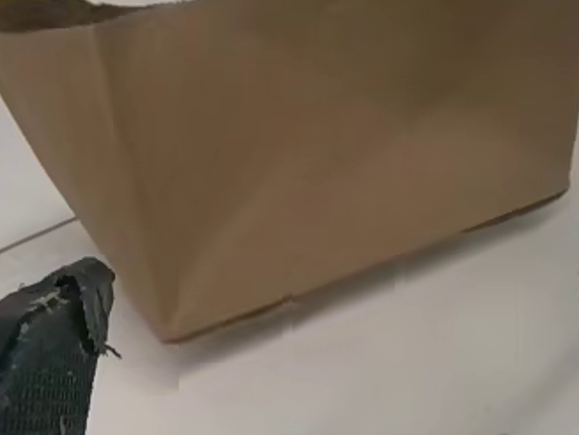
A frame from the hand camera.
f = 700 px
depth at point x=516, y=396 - 0.286 meters
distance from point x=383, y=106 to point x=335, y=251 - 0.064 meters
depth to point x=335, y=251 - 0.289 meters
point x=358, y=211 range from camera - 0.284 meters
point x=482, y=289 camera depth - 0.330 meters
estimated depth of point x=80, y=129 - 0.231 meters
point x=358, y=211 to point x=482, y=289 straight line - 0.087 meters
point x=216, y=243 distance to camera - 0.261 meters
